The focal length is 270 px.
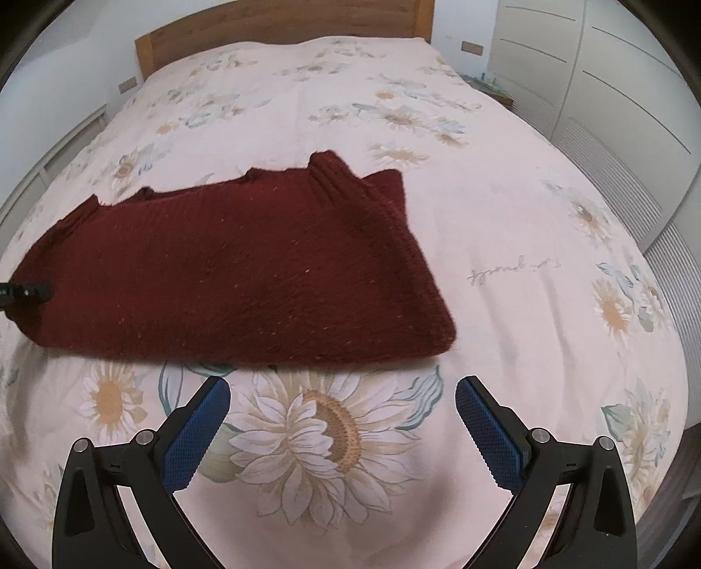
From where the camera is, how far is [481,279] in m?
0.235

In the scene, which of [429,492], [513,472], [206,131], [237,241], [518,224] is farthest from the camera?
[206,131]

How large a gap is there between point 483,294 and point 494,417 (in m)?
0.173

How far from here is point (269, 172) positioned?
0.292 m

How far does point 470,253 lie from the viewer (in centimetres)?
25.0

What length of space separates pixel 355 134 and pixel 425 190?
0.178 m

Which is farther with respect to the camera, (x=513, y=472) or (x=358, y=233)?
(x=358, y=233)

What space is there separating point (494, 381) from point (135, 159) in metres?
0.713

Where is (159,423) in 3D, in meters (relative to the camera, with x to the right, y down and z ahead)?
(-0.153, 0.101, 0.165)

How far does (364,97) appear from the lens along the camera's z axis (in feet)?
1.648

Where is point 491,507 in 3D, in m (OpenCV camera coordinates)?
(0.110, 0.157, 0.134)

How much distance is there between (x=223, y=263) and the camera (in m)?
0.214

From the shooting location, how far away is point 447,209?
28.3 cm

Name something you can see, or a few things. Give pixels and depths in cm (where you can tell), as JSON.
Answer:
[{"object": "wooden headboard", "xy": [280, 26]}, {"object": "bedspread", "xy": [503, 262], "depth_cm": 24.5}]

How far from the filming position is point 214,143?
0.384 meters

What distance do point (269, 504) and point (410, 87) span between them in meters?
0.918

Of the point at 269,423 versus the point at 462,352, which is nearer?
the point at 269,423

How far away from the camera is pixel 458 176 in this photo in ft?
1.051
